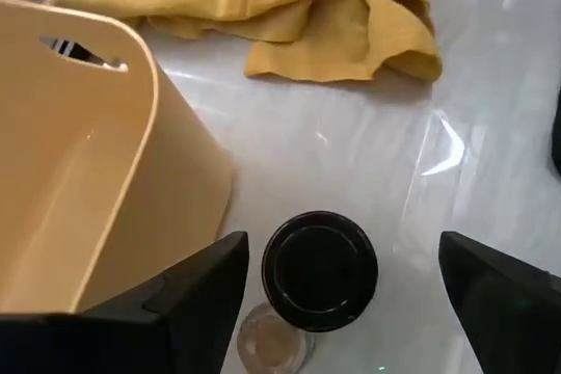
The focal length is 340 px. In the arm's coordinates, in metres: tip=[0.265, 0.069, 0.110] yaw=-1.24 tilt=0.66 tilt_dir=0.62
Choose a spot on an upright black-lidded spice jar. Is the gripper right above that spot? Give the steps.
Upright black-lidded spice jar: at (320, 272)
Spot straight below the gripper: (354, 253)
Error right in the image ≈ -0.012 m
Error up in the image ≈ -0.007 m
Image right, in the arm's axes = (cos(yaw), sin(yaw)) = (cos(-1.24), sin(-1.24)) = (0.325, -0.946)
Image up, in the arm's axes = (-sin(yaw), cos(yaw)) = (0.946, 0.325)
Move = error right * image right + error up * image up = -0.012 * (0.325, -0.946) + (-0.007) * (0.946, 0.325) = (-0.011, 0.009) m
Target = tip + move = (0.265, 0.069) + (-0.011, 0.009) = (0.254, 0.078) m
Distance to move = sqrt((-0.011)^2 + 0.009^2) = 0.014 m
Lined up (within 0.02 m)? 0.014 < 0.02, so yes
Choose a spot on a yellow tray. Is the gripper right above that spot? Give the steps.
Yellow tray: at (67, 178)
Spot straight below the gripper: (354, 253)
Error right in the image ≈ -0.243 m
Error up in the image ≈ 0.074 m
Image right, in the arm's axes = (cos(yaw), sin(yaw)) = (cos(-1.24), sin(-1.24)) = (0.325, -0.946)
Image up, in the arm's axes = (-sin(yaw), cos(yaw)) = (0.946, 0.325)
Move = error right * image right + error up * image up = -0.243 * (0.325, -0.946) + 0.074 * (0.946, 0.325) = (-0.009, 0.254) m
Target = tip + move = (0.265, 0.069) + (-0.009, 0.254) = (0.256, 0.323) m
Distance to move = sqrt((-0.009)^2 + 0.254^2) = 0.254 m
Lined up (within 0.02 m)? 0.254 >= 0.02, so no
